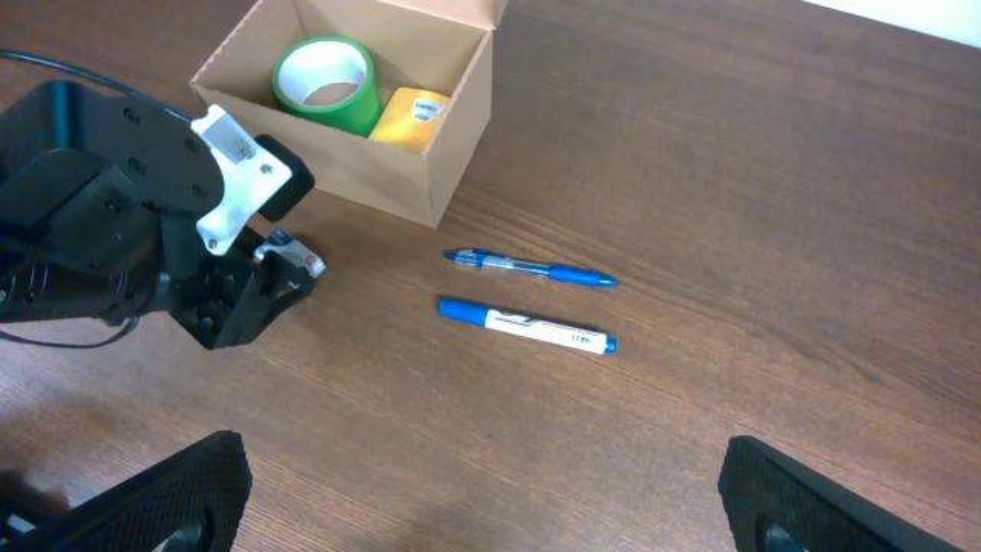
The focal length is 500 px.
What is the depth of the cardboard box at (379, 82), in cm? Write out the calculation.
Actual span ≈ 21.7 cm
Opposite edges: (232, 33), (488, 120)
Span in pixels = √((488 − 232)² + (120 − 33)²) = 270 px
Depth = focal length × actual span / span in pixels = 500 × 21.7 / 270 = 40.2 cm
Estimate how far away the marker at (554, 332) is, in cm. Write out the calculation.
Actual span ≈ 13.9 cm
Opposite edges: (440, 306), (617, 347)
Span in pixels = √((617 − 440)² + (347 − 306)²) = 182 px
Depth = focal length × actual span / span in pixels = 500 × 13.9 / 182 = 38.2 cm
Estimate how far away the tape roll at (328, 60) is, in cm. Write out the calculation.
Actual span ≈ 9.3 cm
Opposite edges: (277, 63), (379, 94)
Span in pixels = √((379 − 277)² + (94 − 63)²) = 107 px
Depth = focal length × actual span / span in pixels = 500 × 9.3 / 107 = 43.5 cm
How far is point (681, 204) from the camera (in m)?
0.448
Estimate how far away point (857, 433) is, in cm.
36.8
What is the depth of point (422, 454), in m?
0.358
